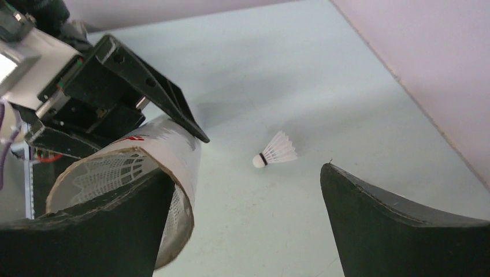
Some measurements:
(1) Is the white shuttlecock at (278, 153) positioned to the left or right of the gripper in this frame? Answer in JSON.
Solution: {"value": "right"}
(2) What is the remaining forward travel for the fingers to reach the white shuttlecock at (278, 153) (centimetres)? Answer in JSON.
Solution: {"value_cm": 19.7}
